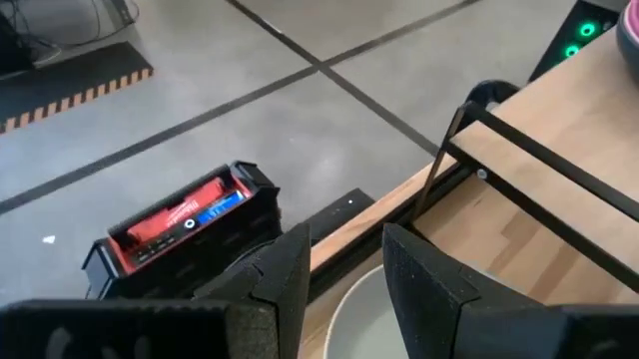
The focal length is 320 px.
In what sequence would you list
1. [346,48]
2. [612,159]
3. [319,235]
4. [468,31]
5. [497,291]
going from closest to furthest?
[497,291], [612,159], [319,235], [346,48], [468,31]

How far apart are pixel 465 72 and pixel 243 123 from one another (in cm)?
141.6

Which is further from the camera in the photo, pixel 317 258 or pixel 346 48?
pixel 346 48

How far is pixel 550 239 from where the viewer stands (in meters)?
0.354

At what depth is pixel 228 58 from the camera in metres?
2.084

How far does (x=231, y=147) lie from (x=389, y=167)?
0.780 m

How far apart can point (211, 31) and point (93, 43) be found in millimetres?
779

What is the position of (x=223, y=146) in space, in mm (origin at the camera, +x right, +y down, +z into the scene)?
(-488, -179, 1604)

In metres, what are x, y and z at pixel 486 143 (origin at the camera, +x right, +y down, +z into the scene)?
(0.122, -0.029, 0.238)

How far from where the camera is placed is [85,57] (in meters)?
2.051

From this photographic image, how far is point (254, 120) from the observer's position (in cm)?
172.3

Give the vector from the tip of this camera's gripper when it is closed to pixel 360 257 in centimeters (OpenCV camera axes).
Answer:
(3.0, 5.8, 21.8)

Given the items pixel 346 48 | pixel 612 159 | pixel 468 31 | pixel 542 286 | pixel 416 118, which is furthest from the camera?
pixel 468 31

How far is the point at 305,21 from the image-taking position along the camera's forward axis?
2.404m

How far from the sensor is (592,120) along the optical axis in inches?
10.08

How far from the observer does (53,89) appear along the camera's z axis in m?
1.852

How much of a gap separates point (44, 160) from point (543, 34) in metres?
3.184

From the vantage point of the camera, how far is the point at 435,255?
80 mm

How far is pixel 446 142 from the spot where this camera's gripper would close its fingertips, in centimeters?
16.6

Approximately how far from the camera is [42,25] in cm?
218.8

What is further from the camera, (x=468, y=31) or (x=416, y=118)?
(x=468, y=31)

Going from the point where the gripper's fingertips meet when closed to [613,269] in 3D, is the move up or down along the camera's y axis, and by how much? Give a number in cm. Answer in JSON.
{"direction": "down", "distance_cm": 3.2}

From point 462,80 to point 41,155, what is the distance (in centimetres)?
231.2

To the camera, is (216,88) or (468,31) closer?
(216,88)

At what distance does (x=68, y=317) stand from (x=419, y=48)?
2455 mm

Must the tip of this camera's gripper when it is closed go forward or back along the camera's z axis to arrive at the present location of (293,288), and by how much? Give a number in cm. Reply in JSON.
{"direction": "back", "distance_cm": 3.9}

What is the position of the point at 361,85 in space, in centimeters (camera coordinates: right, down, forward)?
(24.1, -58.0, 193.1)
